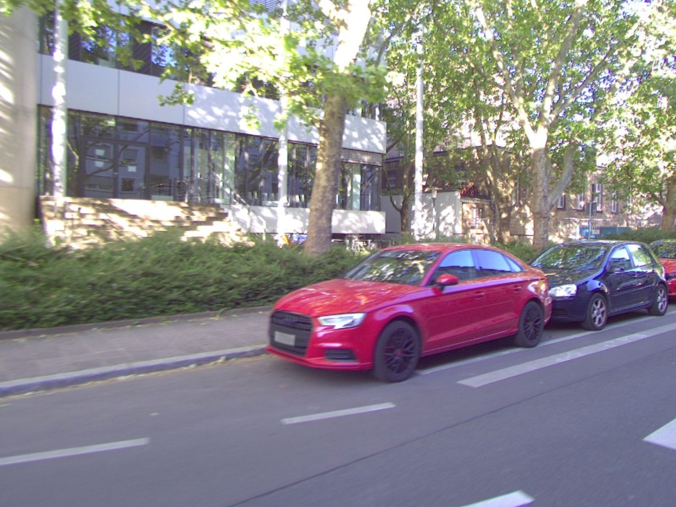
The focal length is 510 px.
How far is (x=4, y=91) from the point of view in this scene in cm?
1350

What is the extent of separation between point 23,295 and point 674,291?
41.4 ft

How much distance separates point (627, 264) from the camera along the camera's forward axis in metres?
8.53

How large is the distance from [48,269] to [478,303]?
627 cm

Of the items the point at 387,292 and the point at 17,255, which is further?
the point at 17,255

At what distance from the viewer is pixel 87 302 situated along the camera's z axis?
753 centimetres

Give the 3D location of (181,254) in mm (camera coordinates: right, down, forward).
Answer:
(-2808, 8, 9357)

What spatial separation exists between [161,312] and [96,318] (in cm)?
91

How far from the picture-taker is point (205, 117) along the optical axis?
21504 millimetres

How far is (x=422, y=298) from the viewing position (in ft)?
18.4

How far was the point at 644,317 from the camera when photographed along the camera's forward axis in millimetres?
9466

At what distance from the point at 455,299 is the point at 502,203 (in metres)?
25.7

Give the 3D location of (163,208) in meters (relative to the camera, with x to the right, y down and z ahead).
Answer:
(-5.47, -1.38, 16.31)

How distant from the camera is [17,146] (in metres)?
13.9

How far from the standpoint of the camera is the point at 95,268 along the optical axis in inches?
316

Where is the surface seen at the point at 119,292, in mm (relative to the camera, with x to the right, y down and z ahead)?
(-3217, 541, 7735)

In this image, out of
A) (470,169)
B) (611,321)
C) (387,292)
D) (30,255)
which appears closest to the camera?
(387,292)

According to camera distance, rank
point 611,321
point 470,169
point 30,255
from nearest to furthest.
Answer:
1. point 30,255
2. point 611,321
3. point 470,169

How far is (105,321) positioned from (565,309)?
6995 mm

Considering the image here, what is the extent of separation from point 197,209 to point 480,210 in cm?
2554

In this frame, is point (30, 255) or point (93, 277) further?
point (30, 255)

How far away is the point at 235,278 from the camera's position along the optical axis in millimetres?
8921

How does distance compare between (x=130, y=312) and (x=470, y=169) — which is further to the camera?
(x=470, y=169)
